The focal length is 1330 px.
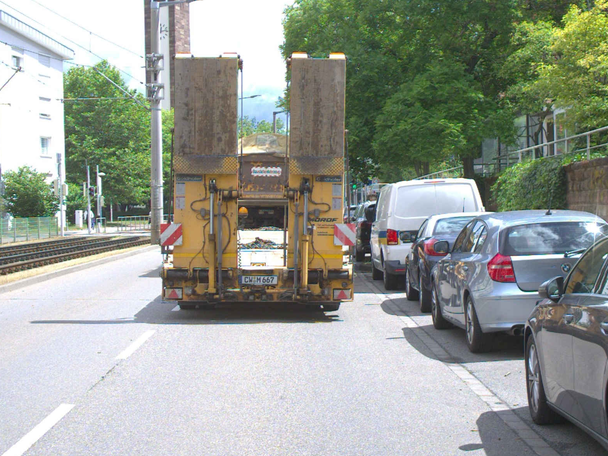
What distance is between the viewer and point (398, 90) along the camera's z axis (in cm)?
2919

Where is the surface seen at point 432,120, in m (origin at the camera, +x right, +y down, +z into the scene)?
(2.65, -2.21, 27.37)

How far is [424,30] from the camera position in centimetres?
2930

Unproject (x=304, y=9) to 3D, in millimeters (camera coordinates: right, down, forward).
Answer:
(19, -5057, 30950)

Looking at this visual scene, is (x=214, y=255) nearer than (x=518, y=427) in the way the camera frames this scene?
No

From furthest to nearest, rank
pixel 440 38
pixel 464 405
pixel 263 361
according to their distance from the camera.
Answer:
pixel 440 38 → pixel 263 361 → pixel 464 405

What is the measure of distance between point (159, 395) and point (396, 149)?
17893 mm

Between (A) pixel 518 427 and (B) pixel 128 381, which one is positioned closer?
(A) pixel 518 427

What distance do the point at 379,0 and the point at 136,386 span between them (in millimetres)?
20092

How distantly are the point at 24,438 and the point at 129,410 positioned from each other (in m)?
1.32

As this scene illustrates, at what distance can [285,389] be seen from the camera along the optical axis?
11.3m

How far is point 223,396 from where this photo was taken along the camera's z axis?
1078 cm

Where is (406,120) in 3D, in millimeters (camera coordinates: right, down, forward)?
(2156, -2247, 27912)

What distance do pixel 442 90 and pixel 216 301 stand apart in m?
11.7

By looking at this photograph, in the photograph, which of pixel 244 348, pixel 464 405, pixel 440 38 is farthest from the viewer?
pixel 440 38

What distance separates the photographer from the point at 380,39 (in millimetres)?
30501

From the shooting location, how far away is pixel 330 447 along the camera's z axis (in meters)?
8.50

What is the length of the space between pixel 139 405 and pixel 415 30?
66.2ft

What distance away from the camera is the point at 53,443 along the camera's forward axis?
8.56 meters

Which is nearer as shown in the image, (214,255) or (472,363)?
(472,363)

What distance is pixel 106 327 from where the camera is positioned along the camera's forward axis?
1664 centimetres

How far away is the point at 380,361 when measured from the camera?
13.3 meters

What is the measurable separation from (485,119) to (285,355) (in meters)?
14.5
